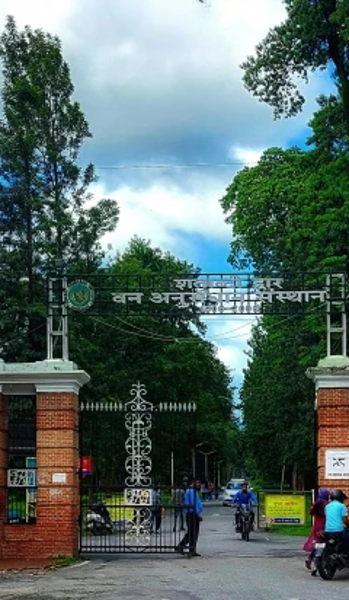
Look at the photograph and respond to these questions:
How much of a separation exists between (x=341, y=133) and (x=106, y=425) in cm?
1766

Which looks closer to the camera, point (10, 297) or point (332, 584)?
point (332, 584)

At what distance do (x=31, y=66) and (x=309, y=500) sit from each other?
19.4 meters

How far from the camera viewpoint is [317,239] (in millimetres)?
33903

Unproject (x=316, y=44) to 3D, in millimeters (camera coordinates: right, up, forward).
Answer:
(4225, 7608, 35488)

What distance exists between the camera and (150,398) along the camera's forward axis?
57292 mm

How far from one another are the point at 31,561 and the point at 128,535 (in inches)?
190

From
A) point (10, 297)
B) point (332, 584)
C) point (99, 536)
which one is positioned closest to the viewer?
point (332, 584)

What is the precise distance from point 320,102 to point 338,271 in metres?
8.31

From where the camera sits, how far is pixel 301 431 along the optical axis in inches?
1852

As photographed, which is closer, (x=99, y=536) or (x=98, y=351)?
(x=99, y=536)

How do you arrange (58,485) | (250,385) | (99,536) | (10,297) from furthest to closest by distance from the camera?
(250,385) → (10,297) → (99,536) → (58,485)

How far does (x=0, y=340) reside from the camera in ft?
141

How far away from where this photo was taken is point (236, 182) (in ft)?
182

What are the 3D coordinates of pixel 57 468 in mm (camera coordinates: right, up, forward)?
(-2399, -3442, 24834)

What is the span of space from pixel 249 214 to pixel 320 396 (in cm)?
2810

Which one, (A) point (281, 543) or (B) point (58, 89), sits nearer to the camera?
(A) point (281, 543)

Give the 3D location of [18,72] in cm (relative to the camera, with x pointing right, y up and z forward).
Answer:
(-585, 852, 4487)

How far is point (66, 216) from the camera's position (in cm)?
4450

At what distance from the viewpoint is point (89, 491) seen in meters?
26.7

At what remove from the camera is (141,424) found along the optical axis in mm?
27761

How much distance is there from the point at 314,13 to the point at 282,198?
17.3 meters

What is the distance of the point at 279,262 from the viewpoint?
4673cm
